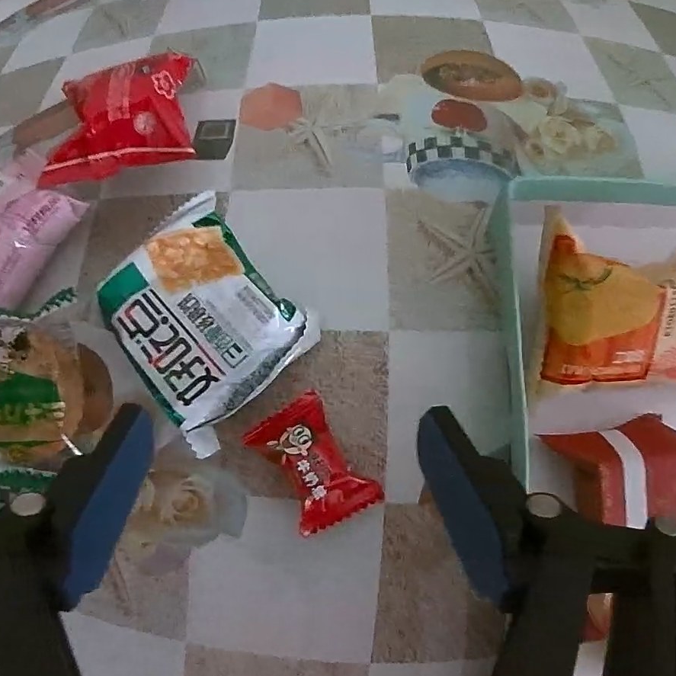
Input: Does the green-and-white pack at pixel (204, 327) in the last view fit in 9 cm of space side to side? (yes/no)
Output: yes
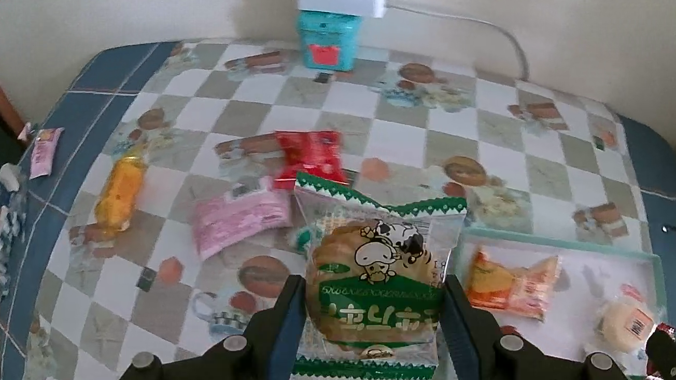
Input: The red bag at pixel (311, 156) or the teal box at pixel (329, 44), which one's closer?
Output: the red bag
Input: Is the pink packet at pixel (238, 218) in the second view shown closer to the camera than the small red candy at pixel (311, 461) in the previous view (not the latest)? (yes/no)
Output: no
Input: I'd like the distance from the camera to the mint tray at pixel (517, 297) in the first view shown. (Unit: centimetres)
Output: 13.2 cm
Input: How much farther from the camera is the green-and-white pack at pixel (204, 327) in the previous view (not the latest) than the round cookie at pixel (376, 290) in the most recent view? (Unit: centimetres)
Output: 4.4 cm
